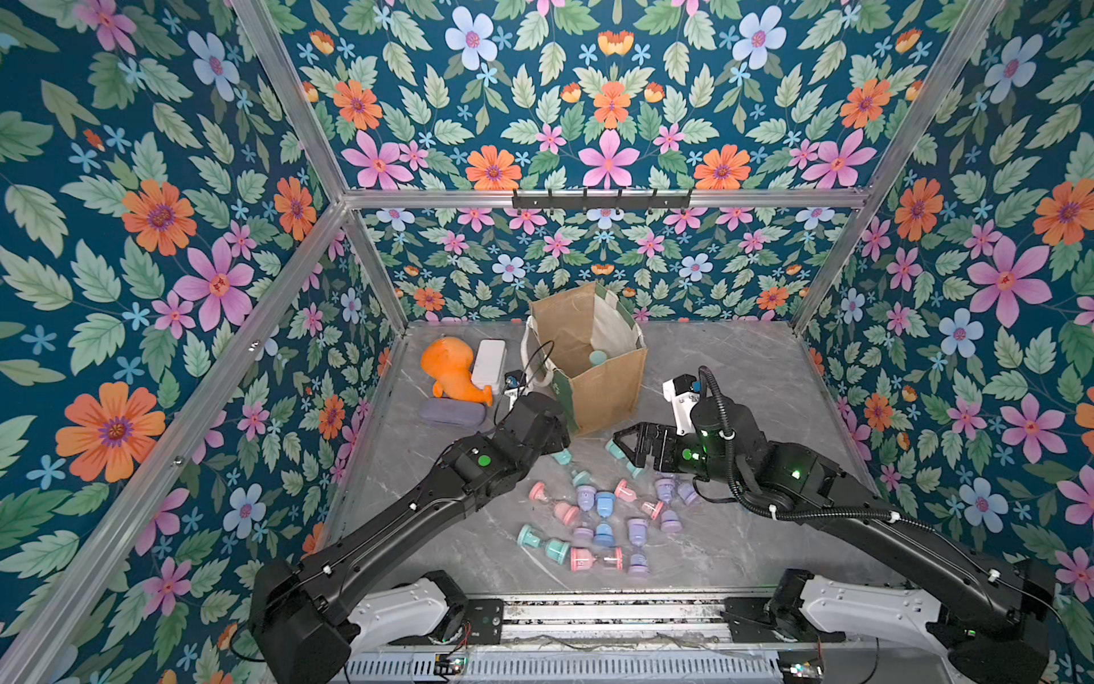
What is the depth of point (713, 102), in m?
0.809
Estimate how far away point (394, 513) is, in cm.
46.6
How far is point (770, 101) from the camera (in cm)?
80.9
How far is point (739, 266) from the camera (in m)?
1.122
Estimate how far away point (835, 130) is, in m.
0.850
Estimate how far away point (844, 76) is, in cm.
77.6
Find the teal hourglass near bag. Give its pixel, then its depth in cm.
(580, 478), 89.4 cm
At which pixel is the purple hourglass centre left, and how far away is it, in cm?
(585, 494), 87.0 cm
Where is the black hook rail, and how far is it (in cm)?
(654, 202), 93.4 cm
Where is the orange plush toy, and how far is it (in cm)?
(448, 361), 105.2 cm
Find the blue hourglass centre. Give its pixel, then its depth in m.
(604, 500), 0.877 m
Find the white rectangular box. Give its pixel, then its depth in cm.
(491, 355), 108.6 cm
